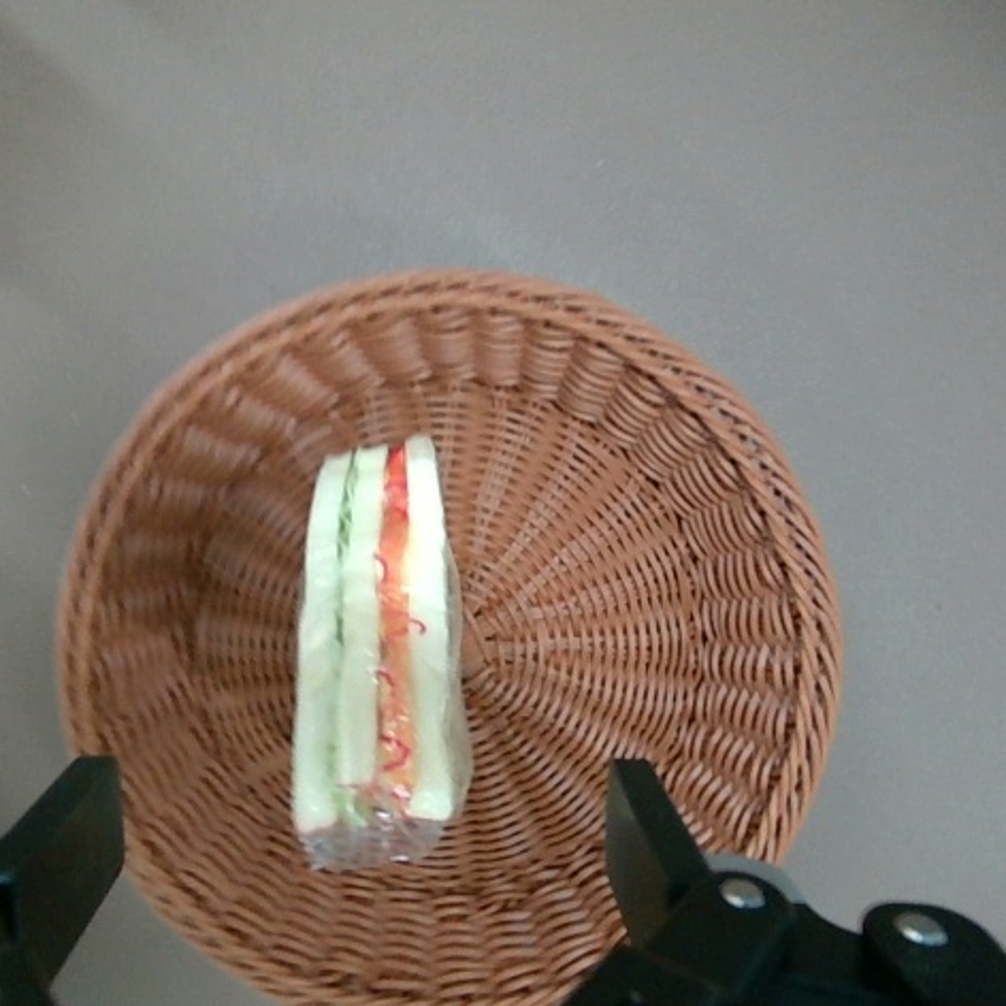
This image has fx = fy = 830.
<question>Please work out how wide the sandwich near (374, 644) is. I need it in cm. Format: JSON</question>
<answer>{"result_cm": 5.2}</answer>
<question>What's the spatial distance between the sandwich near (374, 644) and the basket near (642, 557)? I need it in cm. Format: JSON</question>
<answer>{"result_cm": 13.5}</answer>
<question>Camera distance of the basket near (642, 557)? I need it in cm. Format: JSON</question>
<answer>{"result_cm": 34.4}</answer>
